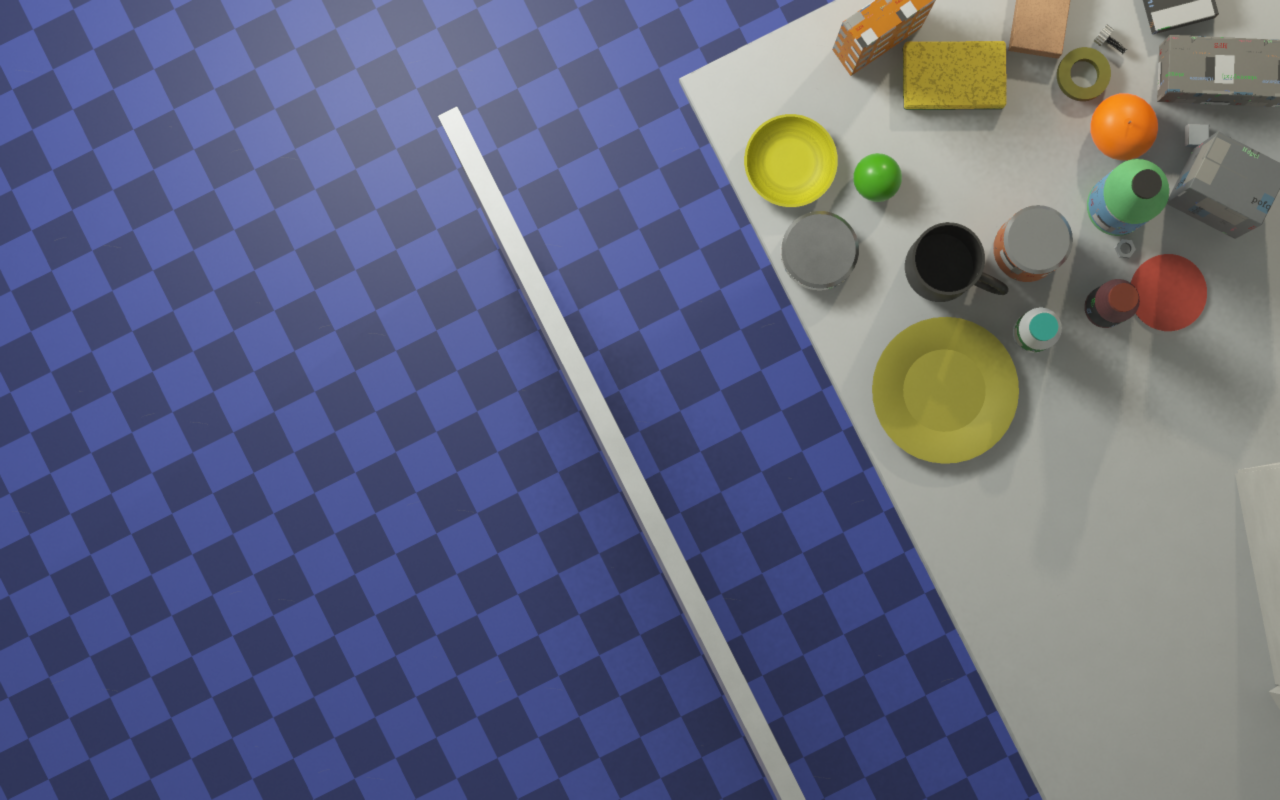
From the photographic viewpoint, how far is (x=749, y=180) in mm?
3500

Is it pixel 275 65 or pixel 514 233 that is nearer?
pixel 514 233

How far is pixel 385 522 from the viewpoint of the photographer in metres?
4.153

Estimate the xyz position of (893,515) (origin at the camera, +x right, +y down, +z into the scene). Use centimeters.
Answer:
(33.0, 15.0, 415.3)

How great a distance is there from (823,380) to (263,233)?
756mm

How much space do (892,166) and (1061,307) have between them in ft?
0.808

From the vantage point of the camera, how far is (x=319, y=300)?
4167 mm

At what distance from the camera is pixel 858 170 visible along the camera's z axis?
348.4 centimetres

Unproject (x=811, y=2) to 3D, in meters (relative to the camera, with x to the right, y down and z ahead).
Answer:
(0.225, -0.521, 4.186)

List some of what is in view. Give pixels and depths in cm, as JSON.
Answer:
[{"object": "coaster", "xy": [1169, 292], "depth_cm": 351.4}, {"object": "can", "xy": [819, 250], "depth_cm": 348.5}]

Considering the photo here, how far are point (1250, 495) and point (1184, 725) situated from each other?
0.266 m

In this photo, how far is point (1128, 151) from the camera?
347.0 centimetres

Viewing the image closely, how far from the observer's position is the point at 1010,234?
3.411 m

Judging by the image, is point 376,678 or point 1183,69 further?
point 376,678

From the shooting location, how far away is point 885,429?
349.5 centimetres

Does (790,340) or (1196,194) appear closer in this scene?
(1196,194)

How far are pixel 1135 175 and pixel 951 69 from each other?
290 millimetres

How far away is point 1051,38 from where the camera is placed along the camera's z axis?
3.499m
